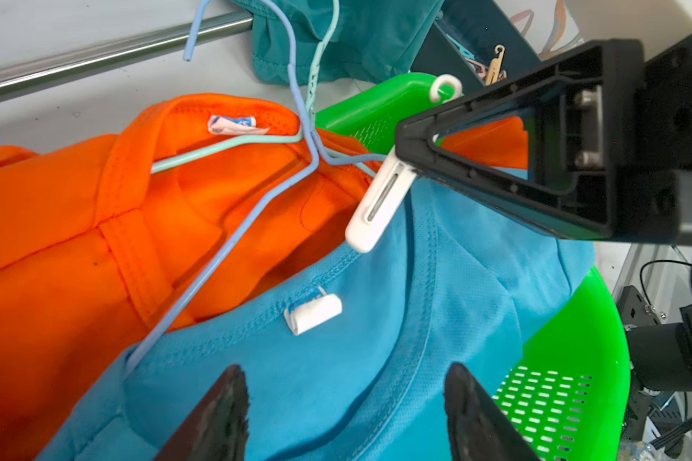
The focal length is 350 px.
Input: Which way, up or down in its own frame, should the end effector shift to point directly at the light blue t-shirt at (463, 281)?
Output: Down
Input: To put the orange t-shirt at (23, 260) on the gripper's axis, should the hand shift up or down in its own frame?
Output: Up
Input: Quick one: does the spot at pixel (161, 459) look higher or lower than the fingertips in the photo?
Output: Lower
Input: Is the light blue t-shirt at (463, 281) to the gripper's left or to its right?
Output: Right
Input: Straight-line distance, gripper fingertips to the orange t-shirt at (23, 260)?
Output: Approx. 4.0 inches
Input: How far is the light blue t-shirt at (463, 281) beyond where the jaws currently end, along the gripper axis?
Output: Approx. 3.9 inches
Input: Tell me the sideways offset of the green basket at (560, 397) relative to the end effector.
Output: 5.8 inches to the right
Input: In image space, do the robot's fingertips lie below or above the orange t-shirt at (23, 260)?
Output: Below
